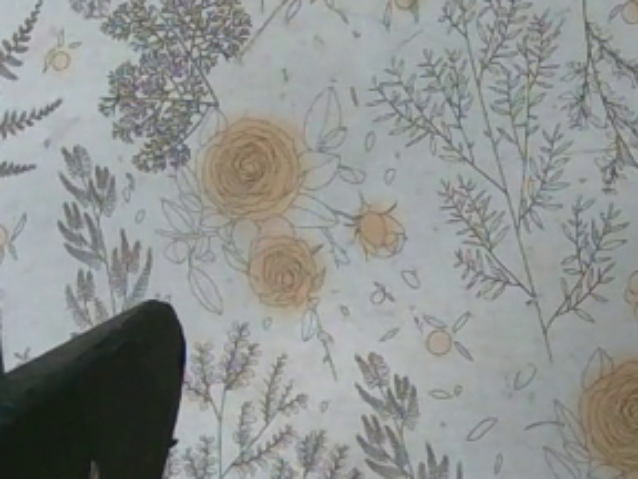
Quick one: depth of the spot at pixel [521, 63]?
35.6 cm.

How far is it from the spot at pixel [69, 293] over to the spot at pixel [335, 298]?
10.4 cm.

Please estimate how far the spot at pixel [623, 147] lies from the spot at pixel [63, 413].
27.7 cm.

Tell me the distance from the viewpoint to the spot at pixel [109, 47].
39.3 cm.

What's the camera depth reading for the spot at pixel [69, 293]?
38.7 cm.

